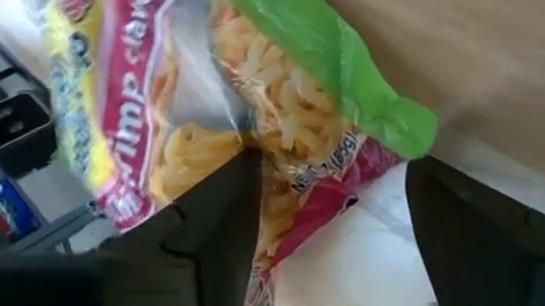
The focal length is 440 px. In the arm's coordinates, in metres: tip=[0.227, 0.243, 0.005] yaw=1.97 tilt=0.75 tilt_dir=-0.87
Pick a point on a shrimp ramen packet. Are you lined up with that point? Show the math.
Shrimp ramen packet: pixel (210, 62)
Where the gripper would land if lowered straight down: (338, 170)
Offset right in the image ≈ -0.025 m
Offset up in the image ≈ 0.027 m
Image right, in the arm's axes = (cos(yaw), sin(yaw)) = (cos(1.97), sin(1.97)) = (-0.389, 0.921)
Image up, in the arm's axes = (-sin(yaw), cos(yaw)) = (-0.921, -0.389)
Move = offset right * image right + offset up * image up = -0.025 * (-0.389, 0.921) + 0.027 * (-0.921, -0.389) = (-0.015, -0.034) m
New position = tip + move = (0.227, 0.243) + (-0.015, -0.034) = (0.212, 0.209) m
Distance to move = sqrt((-0.015)^2 + (-0.034)^2) = 0.037 m
Lined up (within 0.02 m)? 0.037 >= 0.02, so no
